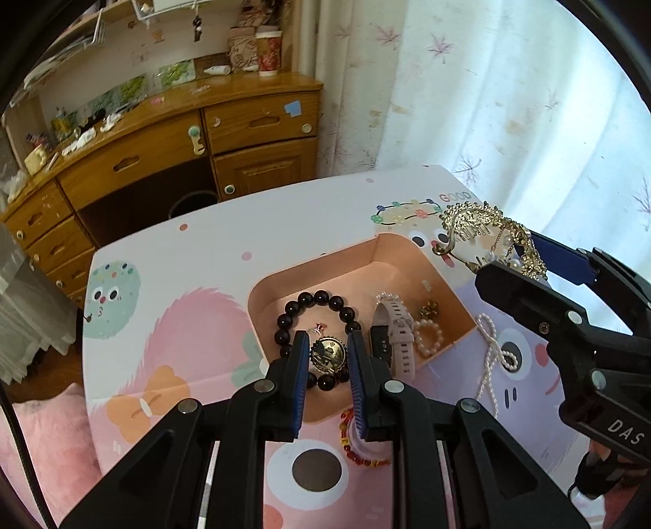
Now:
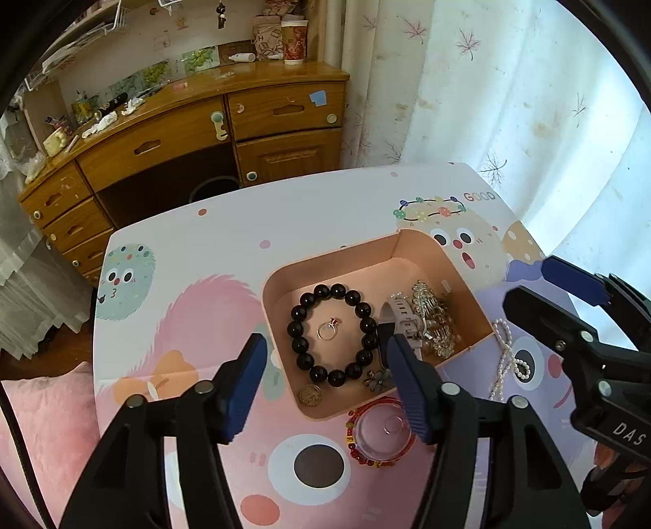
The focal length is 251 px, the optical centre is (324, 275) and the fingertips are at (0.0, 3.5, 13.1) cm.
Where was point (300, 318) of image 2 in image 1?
[287, 326]
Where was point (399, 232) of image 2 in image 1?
[378, 237]
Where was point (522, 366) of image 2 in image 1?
[509, 358]
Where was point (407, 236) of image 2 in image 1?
[385, 240]
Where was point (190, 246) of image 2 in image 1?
[173, 261]
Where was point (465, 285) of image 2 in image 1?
[445, 283]
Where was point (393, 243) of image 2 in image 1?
[372, 247]
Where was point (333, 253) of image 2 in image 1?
[314, 260]
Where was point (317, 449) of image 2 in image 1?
[313, 454]
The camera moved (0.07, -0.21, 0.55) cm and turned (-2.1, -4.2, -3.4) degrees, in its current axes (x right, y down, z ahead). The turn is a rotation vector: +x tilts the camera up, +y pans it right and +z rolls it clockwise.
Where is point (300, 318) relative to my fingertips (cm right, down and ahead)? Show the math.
Match in image 1: (287, 326)
Lens distortion: small
Without the rotation = (287, 326) rotated by (2.1, 4.2, 3.4) degrees = (303, 314)
Disparity in y = 314 - 318 = -4 px, too small to triangulate
Estimated depth ≈ 22.3 cm
Right of the camera = (x - centre x) · depth / focal length = (300 - 324) · 22.3 / 251 = -2.1 cm
Down from the camera = (y - centre y) · depth / focal length = (318 - 275) · 22.3 / 251 = 3.8 cm
Offset = (right, down, depth) - fingertips = (-2.1, 3.8, 22.3) - (0.0, 3.5, 13.1) = (-2.1, 0.3, 9.2) cm
Would closing now pinch that exact spot? no
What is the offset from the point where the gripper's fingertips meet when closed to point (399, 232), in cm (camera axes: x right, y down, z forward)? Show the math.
Match in image 1: (378, 237)
Lens distortion: small
Without the rotation = (378, 237) rotated by (2.1, 4.2, 3.4) degrees = (400, 231)
Disparity in x = 400 - 399 = 1 px, too small to triangulate
Estimated depth ≈ 23.8 cm
Right of the camera ≈ 7.5 cm
Down from the camera ≈ -4.2 cm
Offset = (right, down, depth) - fingertips = (7.5, -4.2, 23.8) - (0.0, 3.5, 13.1) = (7.5, -7.7, 10.7) cm
Would closing now pinch that exact spot? no
